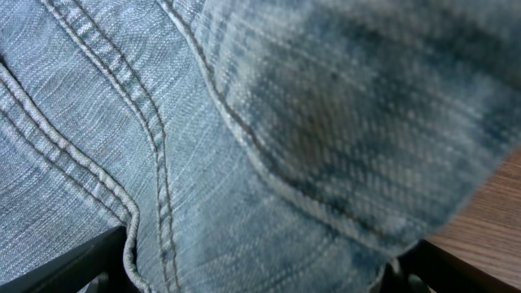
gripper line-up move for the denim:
left 0.6 centimeters; up 2.7 centimeters
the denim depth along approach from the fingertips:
6.7 centimeters
